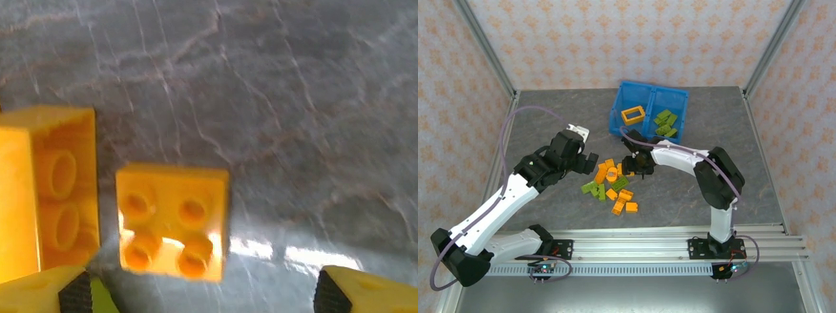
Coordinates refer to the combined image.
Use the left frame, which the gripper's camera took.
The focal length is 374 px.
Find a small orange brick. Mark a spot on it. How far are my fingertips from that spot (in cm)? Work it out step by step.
Where the fingertips would meet: at (202, 282), depth ~ 9.3 cm
Small orange brick: at (174, 221), depth ~ 10.6 cm
Forward = object depth - fingertip depth = 10.6 - 9.3 = 1.3 cm
Right of the fingertips ~ -0.8 cm
Down from the fingertips ~ -1.2 cm
Straight-line distance = sqrt(forward**2 + right**2 + down**2) = sqrt(1.3**2 + (-0.8)**2 + (-1.2)**2) = 1.9 cm
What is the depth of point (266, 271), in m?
0.114
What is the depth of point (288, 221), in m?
0.109
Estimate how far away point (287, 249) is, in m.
0.111
